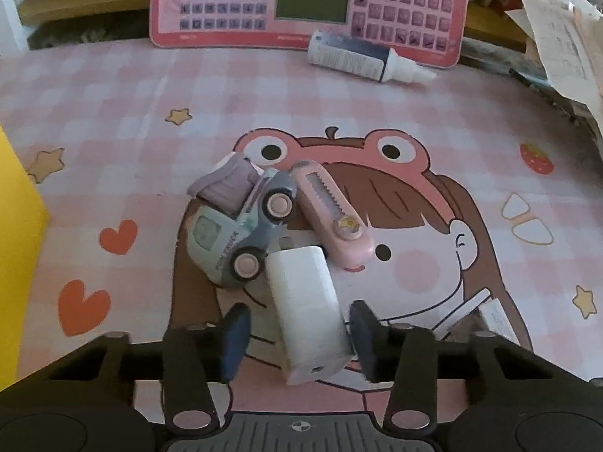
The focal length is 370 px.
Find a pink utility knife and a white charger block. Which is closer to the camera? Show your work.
Pink utility knife: at (333, 216), depth ≈ 20.5 cm
White charger block: at (309, 316), depth ≈ 14.2 cm
Compare the depths: 14.2 < 20.5
Closer to the camera: white charger block
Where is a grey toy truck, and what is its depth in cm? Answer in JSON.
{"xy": [241, 220], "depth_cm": 15.9}
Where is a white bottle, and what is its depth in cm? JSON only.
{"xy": [362, 58], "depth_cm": 29.4}
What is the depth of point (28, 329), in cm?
15.9
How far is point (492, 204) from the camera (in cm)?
24.4
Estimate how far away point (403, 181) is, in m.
0.25
